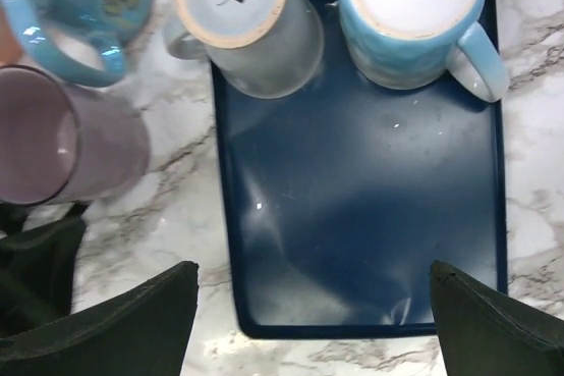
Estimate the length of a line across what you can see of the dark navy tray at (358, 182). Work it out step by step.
True span ≈ 21.9 cm
Edges: (220, 172), (502, 152)
Span in the image = √((502 - 220)² + (172 - 152)²) = 283 px
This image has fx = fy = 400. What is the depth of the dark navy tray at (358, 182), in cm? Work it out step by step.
Distance = focal length · true span / span in the image = 400 · 21.9 / 283 = 31.0 cm
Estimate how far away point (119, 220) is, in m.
0.34
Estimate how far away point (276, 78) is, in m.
0.28
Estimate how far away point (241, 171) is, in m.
0.32
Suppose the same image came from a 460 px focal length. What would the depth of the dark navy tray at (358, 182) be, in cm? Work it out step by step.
Distance = focal length · true span / span in the image = 460 · 21.9 / 283 = 35.6 cm
